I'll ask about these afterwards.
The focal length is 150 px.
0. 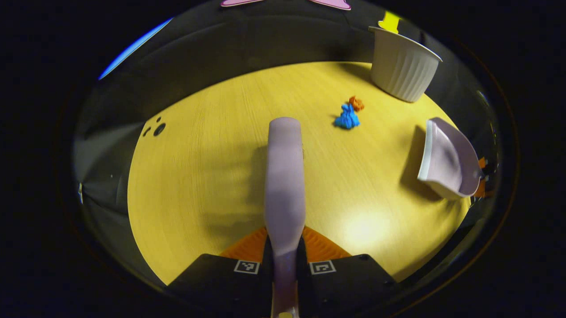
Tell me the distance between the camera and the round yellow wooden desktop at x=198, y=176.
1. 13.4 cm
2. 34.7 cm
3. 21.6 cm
3

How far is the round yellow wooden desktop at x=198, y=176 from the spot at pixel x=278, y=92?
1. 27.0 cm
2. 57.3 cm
1

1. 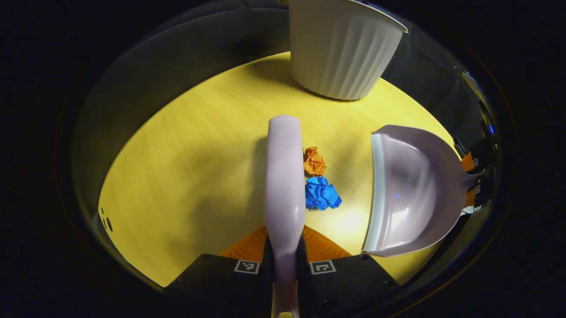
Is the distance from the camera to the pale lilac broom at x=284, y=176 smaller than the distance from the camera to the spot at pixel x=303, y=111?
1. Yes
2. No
1

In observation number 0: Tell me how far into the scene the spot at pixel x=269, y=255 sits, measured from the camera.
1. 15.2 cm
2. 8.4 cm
2

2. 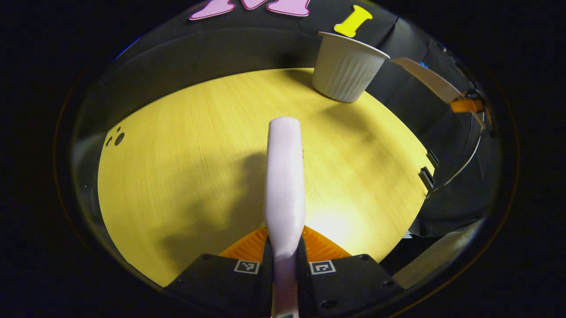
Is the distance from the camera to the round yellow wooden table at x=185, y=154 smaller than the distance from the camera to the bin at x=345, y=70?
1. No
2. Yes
2

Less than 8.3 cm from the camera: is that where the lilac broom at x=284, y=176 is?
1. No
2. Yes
1

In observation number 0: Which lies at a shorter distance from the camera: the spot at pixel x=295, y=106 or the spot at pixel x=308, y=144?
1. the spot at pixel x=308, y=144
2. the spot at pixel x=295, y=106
1

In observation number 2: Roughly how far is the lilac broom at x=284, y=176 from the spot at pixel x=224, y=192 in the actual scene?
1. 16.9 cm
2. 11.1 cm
2

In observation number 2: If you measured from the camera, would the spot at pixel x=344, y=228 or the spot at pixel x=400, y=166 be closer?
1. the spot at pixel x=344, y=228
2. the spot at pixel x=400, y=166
1

